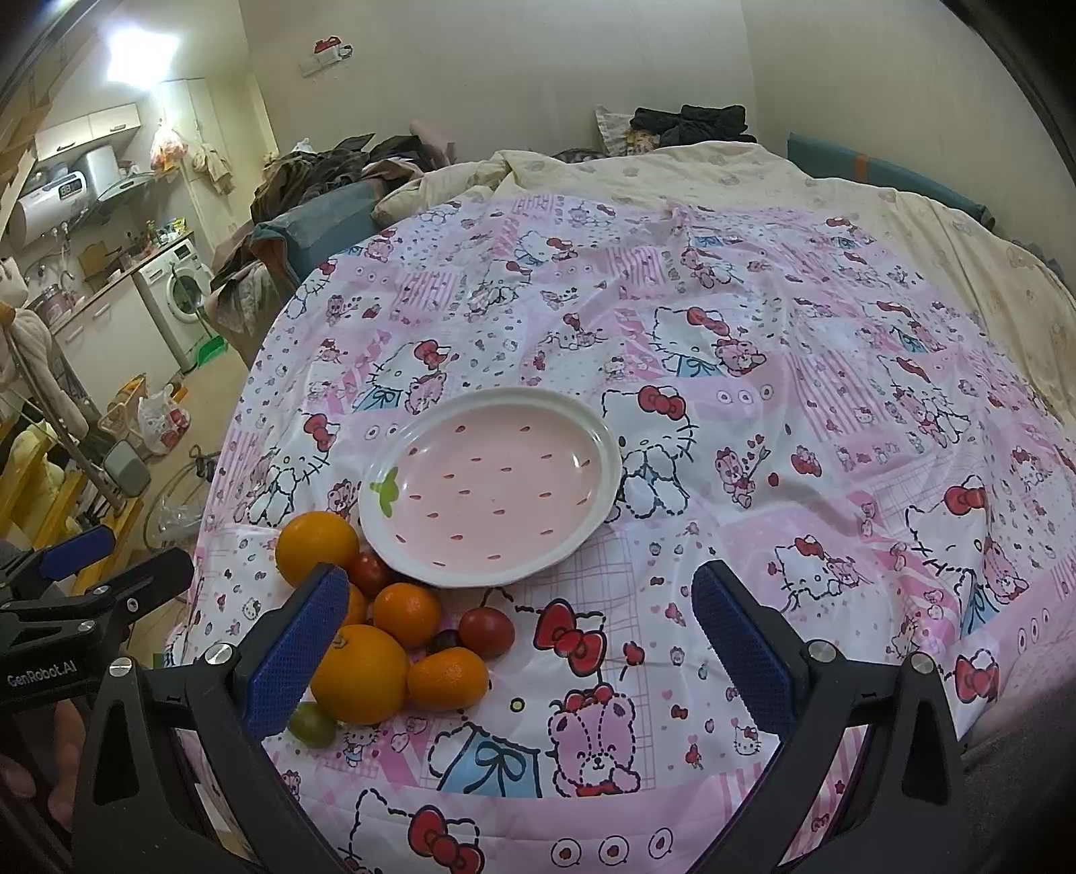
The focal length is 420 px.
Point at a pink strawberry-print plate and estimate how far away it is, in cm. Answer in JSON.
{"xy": [606, 491], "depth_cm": 27.6}
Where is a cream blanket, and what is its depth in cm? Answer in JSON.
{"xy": [774, 182], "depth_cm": 81.1}
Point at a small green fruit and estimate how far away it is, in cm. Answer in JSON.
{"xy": [313, 725], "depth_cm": 17.5}
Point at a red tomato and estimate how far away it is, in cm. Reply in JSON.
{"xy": [486, 630], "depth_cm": 22.0}
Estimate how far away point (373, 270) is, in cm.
58.1
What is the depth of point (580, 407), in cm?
34.0
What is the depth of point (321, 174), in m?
0.752
